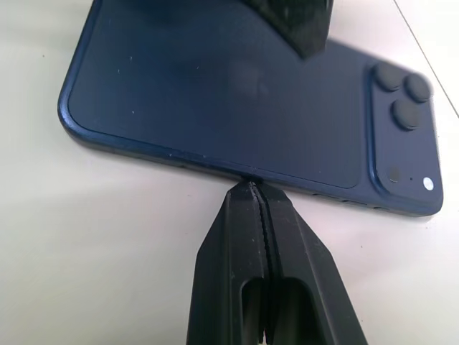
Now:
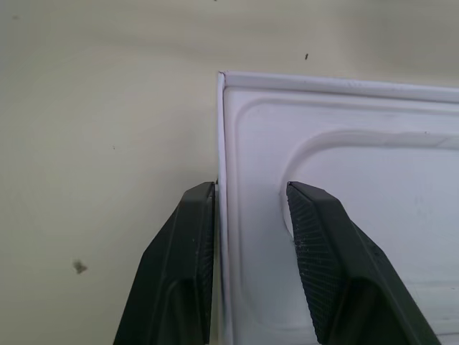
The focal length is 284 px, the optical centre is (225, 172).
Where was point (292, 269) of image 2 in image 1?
out of view
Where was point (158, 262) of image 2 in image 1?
on the gripper
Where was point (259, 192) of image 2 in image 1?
out of view
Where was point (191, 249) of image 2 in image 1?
on the gripper
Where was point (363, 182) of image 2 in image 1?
out of view
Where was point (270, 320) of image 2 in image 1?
out of view
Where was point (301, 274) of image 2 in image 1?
on the gripper
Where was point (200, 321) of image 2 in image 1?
on the gripper
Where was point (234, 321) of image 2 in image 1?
out of view
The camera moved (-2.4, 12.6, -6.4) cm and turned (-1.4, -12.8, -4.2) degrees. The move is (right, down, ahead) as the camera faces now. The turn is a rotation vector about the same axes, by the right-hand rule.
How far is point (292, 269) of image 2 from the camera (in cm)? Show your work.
In image 1: out of view, so can't triangulate
Estimated depth ≈ 9.3 cm
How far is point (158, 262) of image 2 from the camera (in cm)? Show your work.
In image 1: it moves with the camera, so can't triangulate
Estimated depth ≈ 6.3 cm
